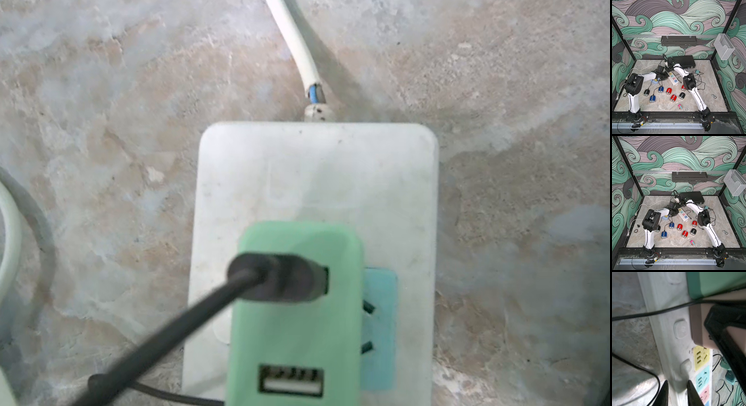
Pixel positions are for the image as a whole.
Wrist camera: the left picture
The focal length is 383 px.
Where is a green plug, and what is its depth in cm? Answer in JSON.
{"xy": [294, 329], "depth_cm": 7.2}
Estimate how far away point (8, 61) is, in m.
0.171
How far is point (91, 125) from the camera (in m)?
0.163
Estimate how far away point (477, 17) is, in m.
0.151
